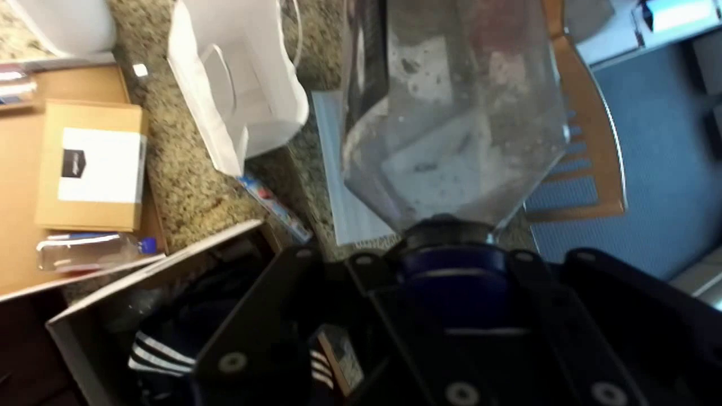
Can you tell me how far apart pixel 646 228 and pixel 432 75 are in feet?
9.611

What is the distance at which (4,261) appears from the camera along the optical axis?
0.726 meters

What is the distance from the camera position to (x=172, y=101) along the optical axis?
33.57 inches

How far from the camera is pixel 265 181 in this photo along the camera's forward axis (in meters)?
0.892

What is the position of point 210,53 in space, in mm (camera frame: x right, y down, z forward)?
(-308, -302, 829)

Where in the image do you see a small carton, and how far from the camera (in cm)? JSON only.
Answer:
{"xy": [93, 163], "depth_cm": 74.9}

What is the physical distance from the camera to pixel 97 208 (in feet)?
2.430

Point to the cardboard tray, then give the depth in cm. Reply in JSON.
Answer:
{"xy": [20, 186], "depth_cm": 74.1}

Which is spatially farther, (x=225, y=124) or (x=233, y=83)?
(x=233, y=83)

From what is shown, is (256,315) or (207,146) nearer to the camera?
(256,315)

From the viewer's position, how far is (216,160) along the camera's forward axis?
2.482 feet

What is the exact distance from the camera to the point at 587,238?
2.325m

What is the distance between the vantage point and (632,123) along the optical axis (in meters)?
2.530

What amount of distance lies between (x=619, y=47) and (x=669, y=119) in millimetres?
1101

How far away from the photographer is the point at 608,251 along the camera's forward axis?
7.802 ft

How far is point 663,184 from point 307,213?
263.8 cm

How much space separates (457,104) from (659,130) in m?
3.123

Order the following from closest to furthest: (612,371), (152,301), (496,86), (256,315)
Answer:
(612,371) → (256,315) → (496,86) → (152,301)

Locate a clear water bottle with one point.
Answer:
(452, 141)

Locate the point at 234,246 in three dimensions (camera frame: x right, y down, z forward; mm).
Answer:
(-241, 80, 774)
